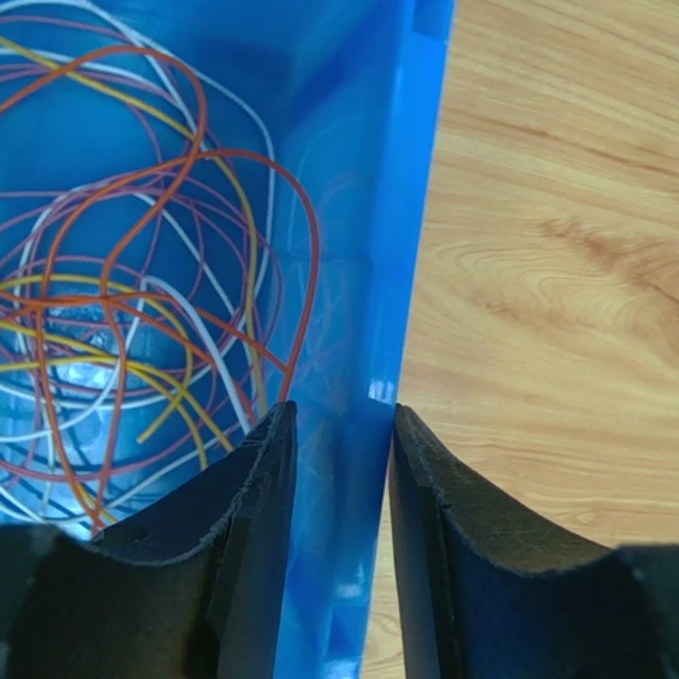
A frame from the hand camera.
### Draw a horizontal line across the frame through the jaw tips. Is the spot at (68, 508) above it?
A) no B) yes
A

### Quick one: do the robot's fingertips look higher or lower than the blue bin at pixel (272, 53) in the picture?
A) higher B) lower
B

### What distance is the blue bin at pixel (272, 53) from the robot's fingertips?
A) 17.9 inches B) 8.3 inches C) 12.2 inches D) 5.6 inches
D

